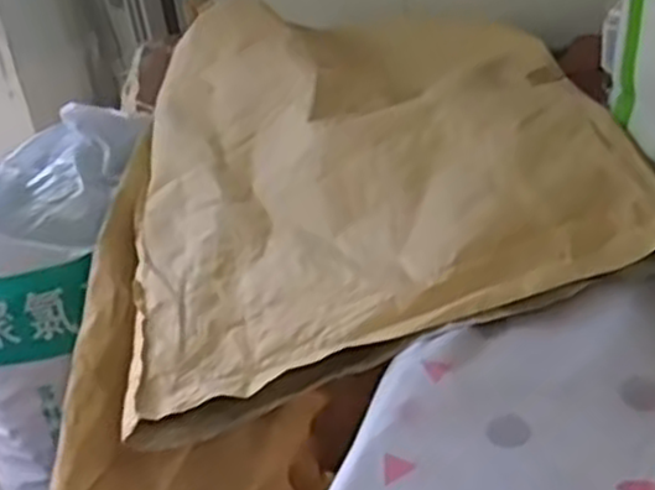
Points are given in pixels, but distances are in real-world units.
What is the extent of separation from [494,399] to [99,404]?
17.26 inches

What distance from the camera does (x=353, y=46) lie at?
1.216 m

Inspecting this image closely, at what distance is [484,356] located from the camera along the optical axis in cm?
71.1

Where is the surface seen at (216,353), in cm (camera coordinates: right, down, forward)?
(-10.0, 9.7, 81.9)

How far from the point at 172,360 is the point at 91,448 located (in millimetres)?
186

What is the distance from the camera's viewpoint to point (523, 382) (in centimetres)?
68.2

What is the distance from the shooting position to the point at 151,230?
3.175 feet

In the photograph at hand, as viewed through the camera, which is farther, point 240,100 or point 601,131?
point 240,100

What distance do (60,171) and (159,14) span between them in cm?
46.0

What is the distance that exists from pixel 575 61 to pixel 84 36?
852mm

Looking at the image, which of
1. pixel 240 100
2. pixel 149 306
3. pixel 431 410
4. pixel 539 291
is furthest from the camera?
pixel 240 100

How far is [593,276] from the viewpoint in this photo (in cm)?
75.8

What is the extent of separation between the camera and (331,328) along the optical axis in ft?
2.628

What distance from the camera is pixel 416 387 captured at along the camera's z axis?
69.3cm

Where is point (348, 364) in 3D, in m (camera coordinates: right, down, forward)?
(0.018, 0.101, 0.777)

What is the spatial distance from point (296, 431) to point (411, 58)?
24.86 inches

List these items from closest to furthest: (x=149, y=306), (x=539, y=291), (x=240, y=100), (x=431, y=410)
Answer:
(x=431, y=410)
(x=539, y=291)
(x=149, y=306)
(x=240, y=100)

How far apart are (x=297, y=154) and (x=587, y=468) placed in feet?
1.541

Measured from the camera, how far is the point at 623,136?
2.654 ft

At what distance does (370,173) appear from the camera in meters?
0.895

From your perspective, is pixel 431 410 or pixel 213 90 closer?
pixel 431 410

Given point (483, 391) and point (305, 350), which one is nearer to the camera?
point (483, 391)

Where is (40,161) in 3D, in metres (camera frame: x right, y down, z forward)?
(-0.356, -0.104, 1.123)
